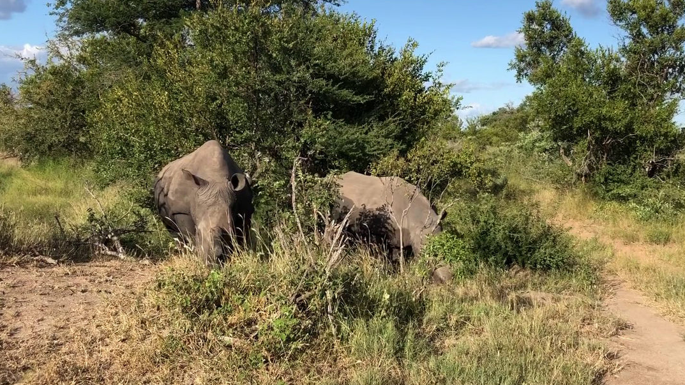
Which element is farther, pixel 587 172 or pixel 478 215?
pixel 587 172

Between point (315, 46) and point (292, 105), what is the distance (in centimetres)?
141

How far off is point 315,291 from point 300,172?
2.25 m

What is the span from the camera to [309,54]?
36.1ft

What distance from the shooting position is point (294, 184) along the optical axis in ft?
21.1

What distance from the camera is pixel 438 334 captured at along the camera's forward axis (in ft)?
18.9

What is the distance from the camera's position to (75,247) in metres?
7.79

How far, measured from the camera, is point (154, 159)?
10480 mm

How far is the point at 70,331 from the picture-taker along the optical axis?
5.02 m

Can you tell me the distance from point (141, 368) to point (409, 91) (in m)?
9.38

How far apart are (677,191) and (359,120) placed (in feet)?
23.8

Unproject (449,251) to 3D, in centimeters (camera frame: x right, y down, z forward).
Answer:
(151, 84, 807)

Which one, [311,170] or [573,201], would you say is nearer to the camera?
[311,170]

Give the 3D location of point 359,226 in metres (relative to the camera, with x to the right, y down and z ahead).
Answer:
(0.25, 0.50, 8.48)

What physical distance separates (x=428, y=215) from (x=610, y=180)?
7.67m

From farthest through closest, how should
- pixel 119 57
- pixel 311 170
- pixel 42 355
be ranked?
pixel 119 57, pixel 311 170, pixel 42 355

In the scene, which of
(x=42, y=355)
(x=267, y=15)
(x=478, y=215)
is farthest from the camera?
(x=267, y=15)

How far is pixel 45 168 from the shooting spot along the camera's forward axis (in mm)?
17730

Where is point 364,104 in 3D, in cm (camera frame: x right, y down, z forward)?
(48, -193, 1245)

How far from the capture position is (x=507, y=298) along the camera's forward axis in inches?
271

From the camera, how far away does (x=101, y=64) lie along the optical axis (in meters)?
18.7

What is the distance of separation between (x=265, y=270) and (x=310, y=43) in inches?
263

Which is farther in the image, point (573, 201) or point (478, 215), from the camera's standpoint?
point (573, 201)
